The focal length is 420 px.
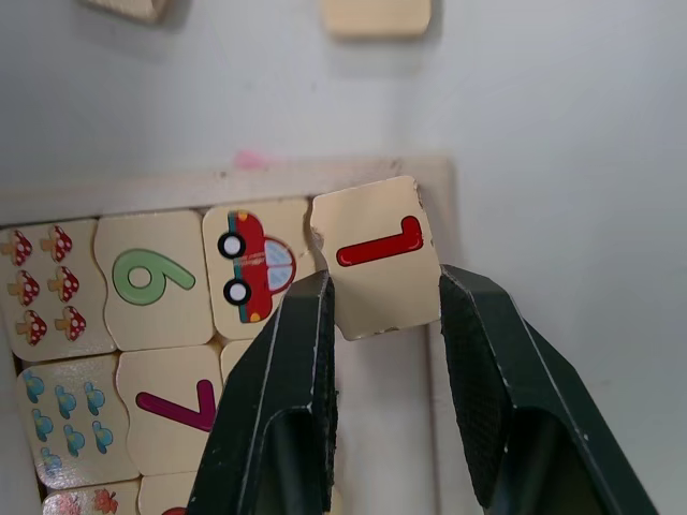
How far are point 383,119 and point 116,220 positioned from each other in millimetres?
73

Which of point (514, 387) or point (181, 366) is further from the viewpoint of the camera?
point (181, 366)

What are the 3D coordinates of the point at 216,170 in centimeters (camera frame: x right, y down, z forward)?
(-3.1, -2.2, 10.8)

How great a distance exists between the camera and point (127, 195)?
0.108 m

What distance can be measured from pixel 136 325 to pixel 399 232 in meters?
0.072

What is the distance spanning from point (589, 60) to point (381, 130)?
0.187ft

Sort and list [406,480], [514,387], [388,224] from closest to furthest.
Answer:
[514,387]
[388,224]
[406,480]

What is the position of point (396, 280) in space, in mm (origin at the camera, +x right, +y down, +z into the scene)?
(13, 5, 97)

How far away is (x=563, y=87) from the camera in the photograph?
4.26 inches

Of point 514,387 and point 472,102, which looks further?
point 472,102

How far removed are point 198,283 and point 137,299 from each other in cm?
1.6

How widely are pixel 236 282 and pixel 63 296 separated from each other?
0.149 ft

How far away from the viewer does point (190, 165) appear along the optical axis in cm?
10.8

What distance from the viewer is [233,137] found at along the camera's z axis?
0.108 m

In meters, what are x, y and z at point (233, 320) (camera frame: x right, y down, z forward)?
(-0.028, 0.016, 0.110)

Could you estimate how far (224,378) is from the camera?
0.112 meters

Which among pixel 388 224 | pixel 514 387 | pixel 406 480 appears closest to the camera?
pixel 514 387

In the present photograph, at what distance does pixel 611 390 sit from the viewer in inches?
4.74

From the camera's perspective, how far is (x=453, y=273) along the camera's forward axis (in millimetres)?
96

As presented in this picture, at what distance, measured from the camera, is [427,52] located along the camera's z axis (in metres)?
0.106

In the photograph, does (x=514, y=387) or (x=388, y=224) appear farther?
(x=388, y=224)

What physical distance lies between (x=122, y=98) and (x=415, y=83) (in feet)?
0.243

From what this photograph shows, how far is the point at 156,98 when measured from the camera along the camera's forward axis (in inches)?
4.18
